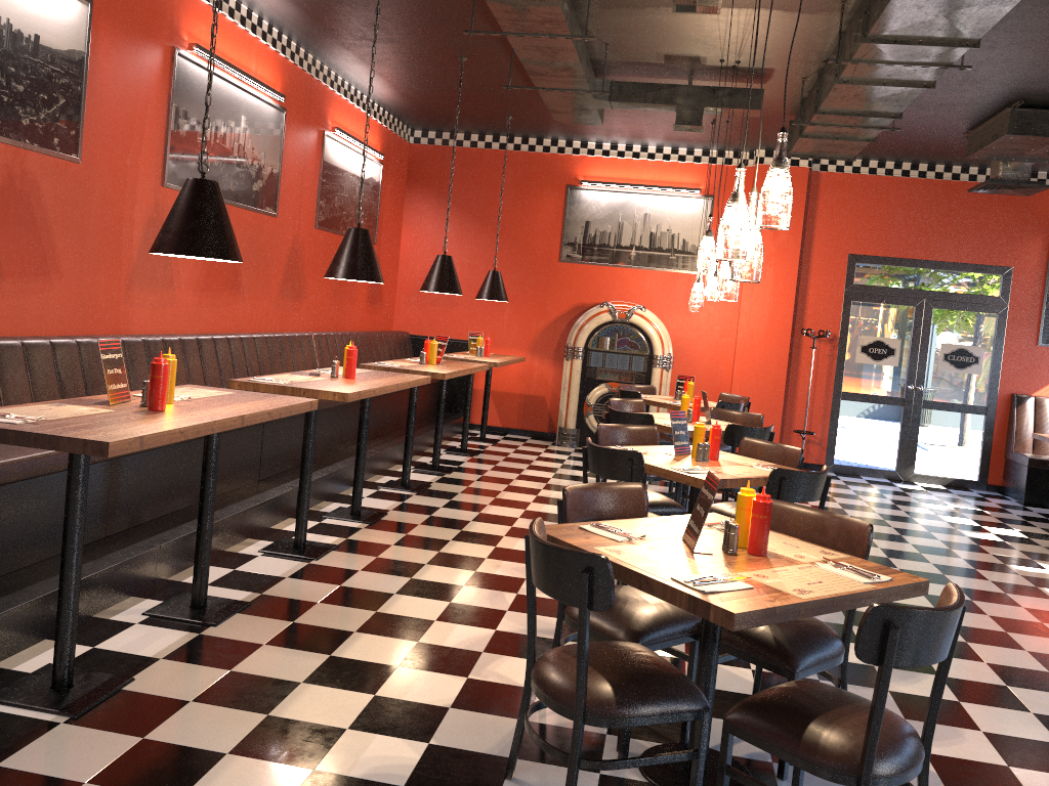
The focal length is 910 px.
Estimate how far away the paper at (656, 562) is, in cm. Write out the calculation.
Opposite edges: (597, 550), (723, 556)
Real size: about 40.7 cm
Apparent size = sqrt((723 - 597)^2 + (556 - 550)^2) = 126 px
Depth = focal length * real size / apparent size = 910 * 40.7 / 126 = 293.9 cm
